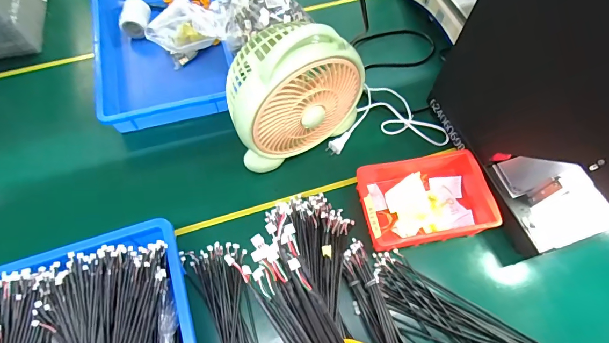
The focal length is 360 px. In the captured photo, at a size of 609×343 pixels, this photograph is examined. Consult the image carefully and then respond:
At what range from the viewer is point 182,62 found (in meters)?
0.73

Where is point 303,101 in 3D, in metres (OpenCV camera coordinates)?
(-0.001, -0.098, 0.512)

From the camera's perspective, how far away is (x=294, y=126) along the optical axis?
54.7 cm

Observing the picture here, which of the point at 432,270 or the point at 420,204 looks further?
the point at 432,270

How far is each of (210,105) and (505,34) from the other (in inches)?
18.63

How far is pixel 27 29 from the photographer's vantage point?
0.71 meters

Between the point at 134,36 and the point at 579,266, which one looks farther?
the point at 134,36

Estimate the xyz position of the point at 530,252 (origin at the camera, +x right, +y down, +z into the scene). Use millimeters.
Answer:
(344, 124, 556)

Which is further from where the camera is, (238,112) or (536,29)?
(238,112)

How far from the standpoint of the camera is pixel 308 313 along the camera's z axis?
8.28 inches

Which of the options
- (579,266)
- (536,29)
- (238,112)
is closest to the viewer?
(536,29)

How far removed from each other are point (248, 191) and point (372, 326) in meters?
0.34

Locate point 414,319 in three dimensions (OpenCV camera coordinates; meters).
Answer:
(0.161, 0.215, 0.532)

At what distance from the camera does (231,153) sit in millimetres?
695

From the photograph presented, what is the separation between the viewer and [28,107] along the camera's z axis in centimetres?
68.0

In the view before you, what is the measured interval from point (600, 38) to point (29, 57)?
0.94 meters

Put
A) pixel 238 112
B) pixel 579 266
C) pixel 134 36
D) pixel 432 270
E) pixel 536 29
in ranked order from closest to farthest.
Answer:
1. pixel 536 29
2. pixel 238 112
3. pixel 579 266
4. pixel 432 270
5. pixel 134 36

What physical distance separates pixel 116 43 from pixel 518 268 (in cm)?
95.6

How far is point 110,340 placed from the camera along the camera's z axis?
0.42 metres

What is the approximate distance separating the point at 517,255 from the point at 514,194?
0.328ft

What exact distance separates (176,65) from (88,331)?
1.651 feet

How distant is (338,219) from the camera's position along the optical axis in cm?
56.7

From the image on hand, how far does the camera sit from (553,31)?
395 mm
